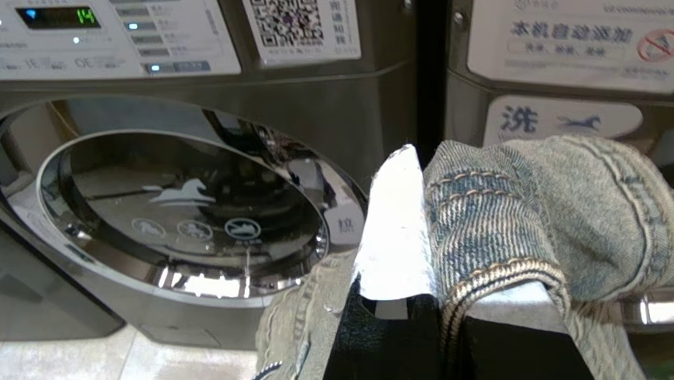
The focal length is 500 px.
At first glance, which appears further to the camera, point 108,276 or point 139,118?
point 108,276

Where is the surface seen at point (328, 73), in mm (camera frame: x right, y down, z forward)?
(-8, -118, 510)

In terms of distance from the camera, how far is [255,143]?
2.014 ft

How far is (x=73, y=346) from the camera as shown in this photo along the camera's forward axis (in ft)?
4.31

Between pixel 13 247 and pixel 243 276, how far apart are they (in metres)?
0.43

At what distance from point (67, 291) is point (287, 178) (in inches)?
28.23

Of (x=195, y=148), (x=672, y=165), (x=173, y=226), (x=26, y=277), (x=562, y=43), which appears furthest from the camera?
(x=26, y=277)

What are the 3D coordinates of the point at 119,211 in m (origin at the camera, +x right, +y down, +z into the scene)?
(-0.320, 0.030, 0.781)

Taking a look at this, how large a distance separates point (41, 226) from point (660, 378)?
1051 millimetres

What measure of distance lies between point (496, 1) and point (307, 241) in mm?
510

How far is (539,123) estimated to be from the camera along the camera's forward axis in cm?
49.6

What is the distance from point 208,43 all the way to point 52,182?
38.7cm

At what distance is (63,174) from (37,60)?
0.772 ft

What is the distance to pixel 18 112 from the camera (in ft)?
1.96

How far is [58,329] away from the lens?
1.26m

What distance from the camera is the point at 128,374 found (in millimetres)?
1250

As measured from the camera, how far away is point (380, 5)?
1.465ft

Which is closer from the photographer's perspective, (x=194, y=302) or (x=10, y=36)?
(x=10, y=36)

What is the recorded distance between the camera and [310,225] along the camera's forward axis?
0.78 metres

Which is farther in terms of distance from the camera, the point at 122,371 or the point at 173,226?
the point at 122,371

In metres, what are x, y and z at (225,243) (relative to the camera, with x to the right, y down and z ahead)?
(-0.177, 0.084, 0.829)

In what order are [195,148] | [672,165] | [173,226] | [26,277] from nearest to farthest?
[672,165], [195,148], [173,226], [26,277]

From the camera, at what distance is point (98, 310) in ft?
3.99
